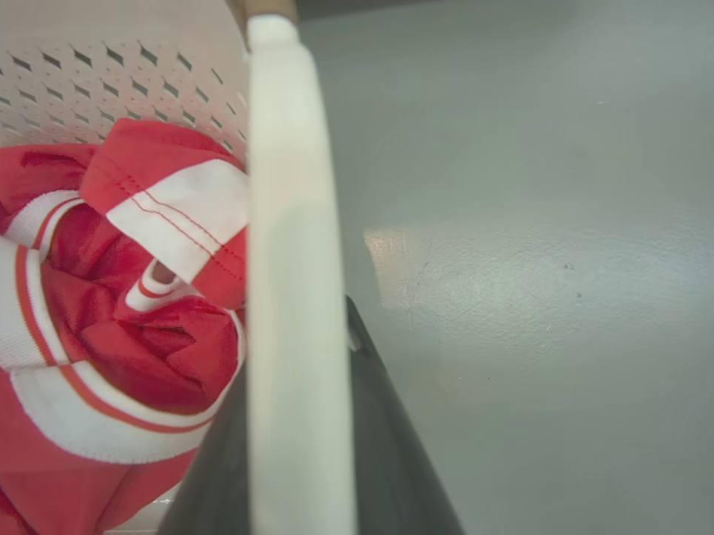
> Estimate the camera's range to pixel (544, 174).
18.7 centimetres
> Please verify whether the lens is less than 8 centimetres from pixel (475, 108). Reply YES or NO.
NO
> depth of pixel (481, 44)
19.9 centimetres
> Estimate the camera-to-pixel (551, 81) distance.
19.2 centimetres
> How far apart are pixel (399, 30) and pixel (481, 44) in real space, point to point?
4.3 centimetres
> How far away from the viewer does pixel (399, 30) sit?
20.4 centimetres
